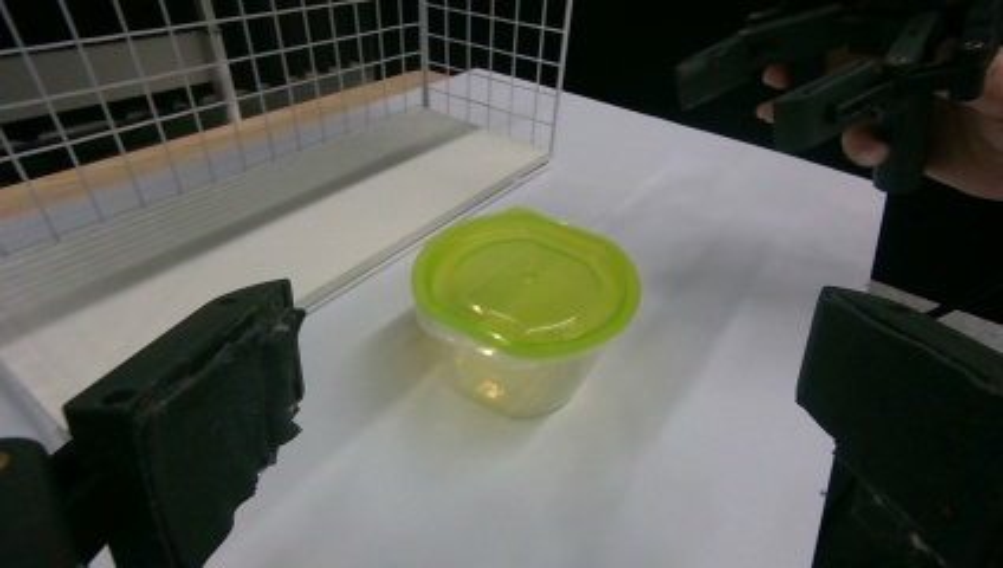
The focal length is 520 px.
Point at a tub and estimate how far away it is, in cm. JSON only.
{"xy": [528, 304], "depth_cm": 24.0}
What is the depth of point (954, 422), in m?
0.063
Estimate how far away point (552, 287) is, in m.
0.249
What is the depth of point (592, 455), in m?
0.238
